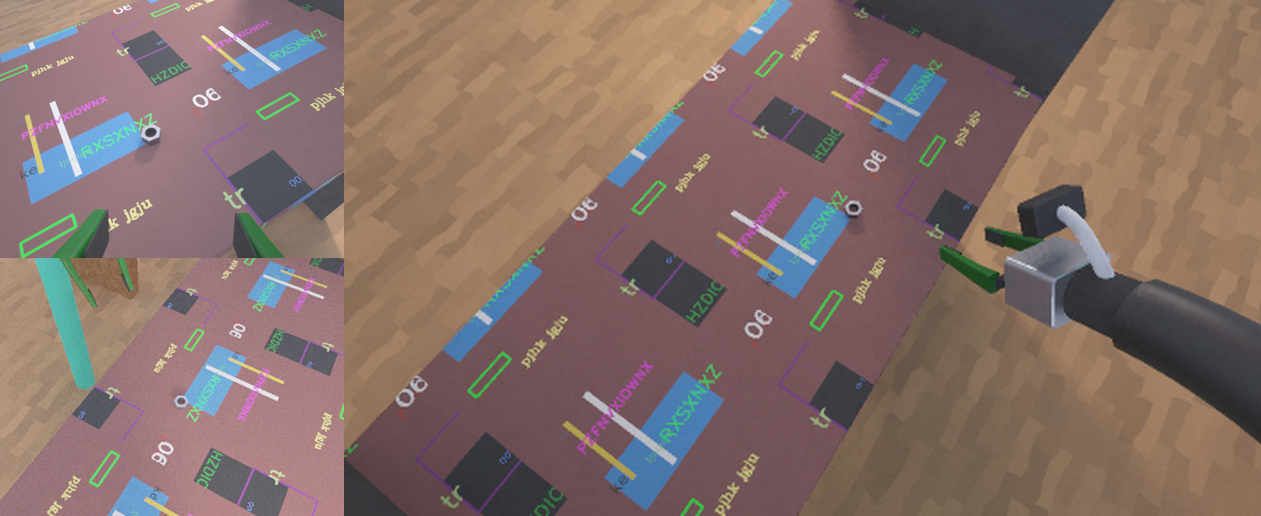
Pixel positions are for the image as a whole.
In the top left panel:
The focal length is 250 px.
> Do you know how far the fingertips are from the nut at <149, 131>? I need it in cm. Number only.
24.2
